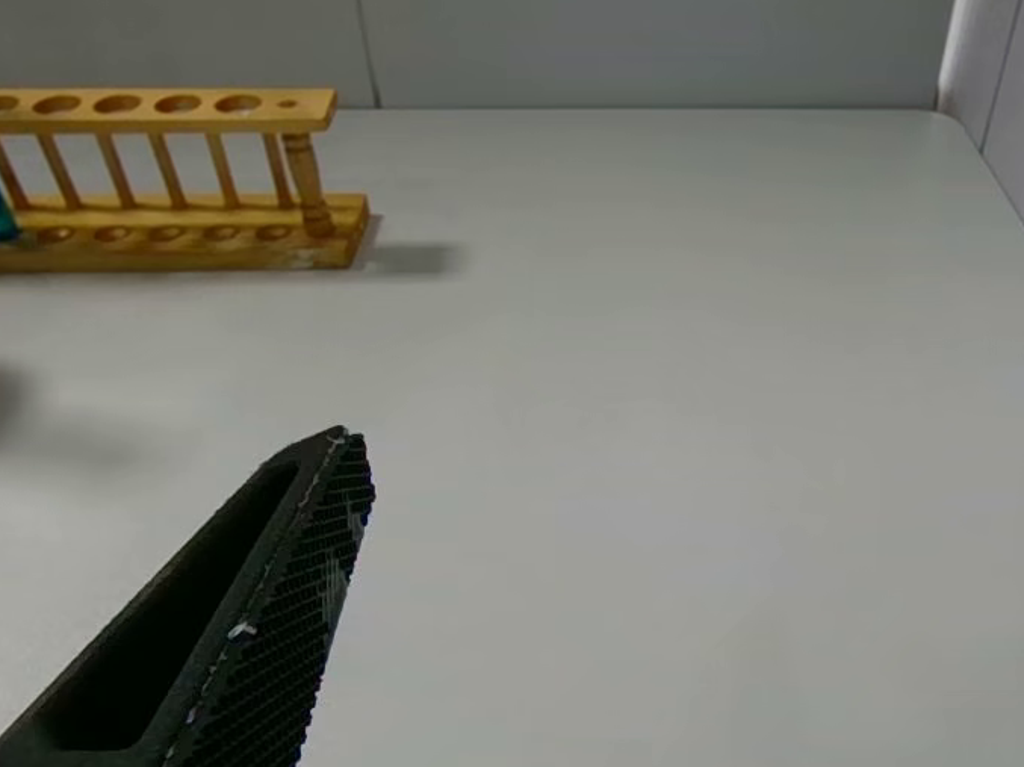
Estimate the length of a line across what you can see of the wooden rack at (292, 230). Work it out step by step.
Physical size ≈ 9.9 cm
Edge pixels: (94, 90), (94, 270)
Size in the image = 270 - 90 = 180 px
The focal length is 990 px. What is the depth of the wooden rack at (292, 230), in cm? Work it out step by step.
Distance = focal length · physical size / size in the image = 990 · 9.9 / 180 = 54.5 cm
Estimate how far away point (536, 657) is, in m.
0.364
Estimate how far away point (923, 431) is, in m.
0.495
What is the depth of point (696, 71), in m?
0.802
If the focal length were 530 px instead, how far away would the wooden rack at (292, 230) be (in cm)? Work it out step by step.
Distance = focal length · physical size / size in the image = 530 · 9.9 / 180 = 29.1 cm
